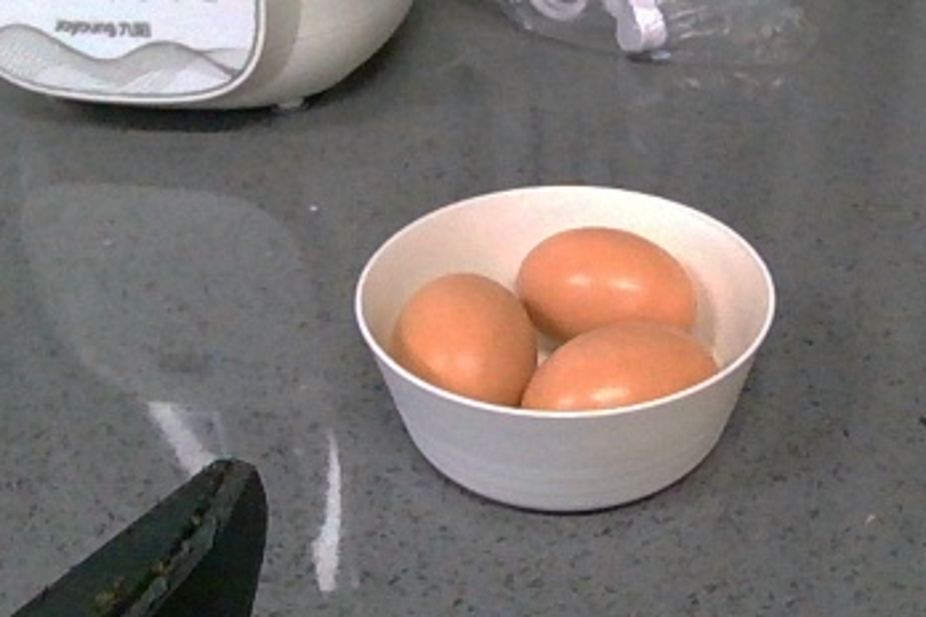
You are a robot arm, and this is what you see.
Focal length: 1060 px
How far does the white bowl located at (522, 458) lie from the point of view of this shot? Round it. The white bowl located at (522, 458) sits about 26 centimeters away.
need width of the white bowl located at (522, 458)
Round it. Around 11 centimeters, I'd say.
